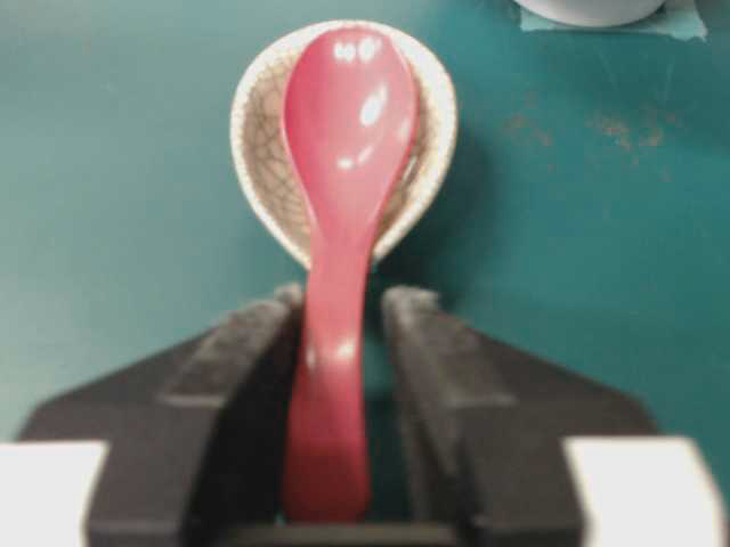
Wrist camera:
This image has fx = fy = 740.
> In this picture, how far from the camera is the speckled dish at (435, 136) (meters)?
About 0.205 meters from the camera.
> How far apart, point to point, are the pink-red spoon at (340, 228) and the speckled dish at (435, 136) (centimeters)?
My estimate is 4.2 centimeters.
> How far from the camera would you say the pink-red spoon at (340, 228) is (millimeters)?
The camera is 187 millimeters from the pink-red spoon at (340, 228).
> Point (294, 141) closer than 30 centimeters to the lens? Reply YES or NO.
YES.
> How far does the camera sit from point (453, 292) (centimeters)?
Looks like 20.6 centimeters.
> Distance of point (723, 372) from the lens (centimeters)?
I'd say 19.2 centimeters.
